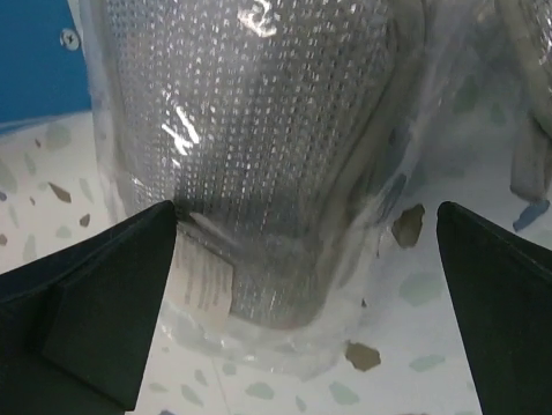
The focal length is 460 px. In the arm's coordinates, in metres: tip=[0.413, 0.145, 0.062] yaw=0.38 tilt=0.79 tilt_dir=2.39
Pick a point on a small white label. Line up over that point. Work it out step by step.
Small white label: pixel (201, 279)
Where the gripper would land: (305, 214)
Error right in the picture ≈ -0.035 m
Error up in the picture ≈ -0.025 m
Picture right, in the arm's axes = (cos(yaw), sin(yaw)) = (cos(0.38), sin(0.38)) = (0.929, 0.371)
Picture up, in the arm's axes = (-sin(yaw), cos(yaw)) = (-0.371, 0.929)
Move = error right · picture right + error up · picture up = -0.035 · (0.929, 0.371) + (-0.025) · (-0.371, 0.929) = (-0.023, -0.036) m
New position = tip + move = (0.413, 0.145) + (-0.023, -0.036) = (0.390, 0.109) m
Distance to move = √((-0.023)² + (-0.036)²) = 0.043 m
Lined up before moving (within 0.02 m)? 0.043 ≥ 0.02, so no
